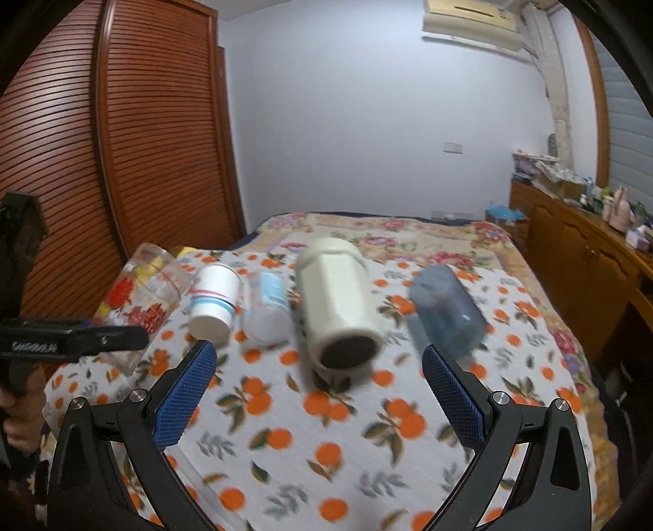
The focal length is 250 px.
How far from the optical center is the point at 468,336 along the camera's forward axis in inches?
8.22

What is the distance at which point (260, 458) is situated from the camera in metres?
0.159

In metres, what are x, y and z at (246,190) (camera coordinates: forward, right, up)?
(2.319, -0.723, 0.792)

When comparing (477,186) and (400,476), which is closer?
(400,476)

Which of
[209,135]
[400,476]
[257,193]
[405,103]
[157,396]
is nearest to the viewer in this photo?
[157,396]

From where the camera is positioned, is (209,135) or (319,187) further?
(319,187)

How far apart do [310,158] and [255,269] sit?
1877mm

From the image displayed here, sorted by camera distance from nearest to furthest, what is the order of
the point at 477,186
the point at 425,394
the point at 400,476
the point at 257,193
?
the point at 400,476 < the point at 425,394 < the point at 477,186 < the point at 257,193

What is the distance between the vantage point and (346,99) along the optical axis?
5.590ft

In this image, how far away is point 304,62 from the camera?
1583 mm

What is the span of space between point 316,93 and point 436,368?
222.9 centimetres

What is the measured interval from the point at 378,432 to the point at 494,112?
2.379 meters

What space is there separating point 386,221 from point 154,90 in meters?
1.327

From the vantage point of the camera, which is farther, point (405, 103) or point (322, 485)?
point (405, 103)

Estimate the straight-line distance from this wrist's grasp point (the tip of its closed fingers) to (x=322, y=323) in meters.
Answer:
0.084

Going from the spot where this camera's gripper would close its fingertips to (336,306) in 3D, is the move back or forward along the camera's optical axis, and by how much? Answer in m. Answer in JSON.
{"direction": "forward", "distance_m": 0.089}

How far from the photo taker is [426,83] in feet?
4.812

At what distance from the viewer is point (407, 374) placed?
22.6 cm

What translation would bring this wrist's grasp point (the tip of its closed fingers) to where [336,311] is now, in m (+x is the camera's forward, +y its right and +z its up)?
(0.085, 0.013, 0.001)

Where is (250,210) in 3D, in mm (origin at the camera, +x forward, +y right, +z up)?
(2423, -703, 609)

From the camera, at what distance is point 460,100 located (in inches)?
57.41

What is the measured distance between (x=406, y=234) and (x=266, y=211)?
1.591m

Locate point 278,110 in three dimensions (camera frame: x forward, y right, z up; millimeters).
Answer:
(1858, -359, 1403)

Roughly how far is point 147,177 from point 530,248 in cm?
230.9

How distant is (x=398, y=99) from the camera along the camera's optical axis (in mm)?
1605

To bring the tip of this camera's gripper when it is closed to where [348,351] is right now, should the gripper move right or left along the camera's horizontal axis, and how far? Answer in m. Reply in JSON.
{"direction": "right", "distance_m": 0.024}

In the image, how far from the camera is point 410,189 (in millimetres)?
1971
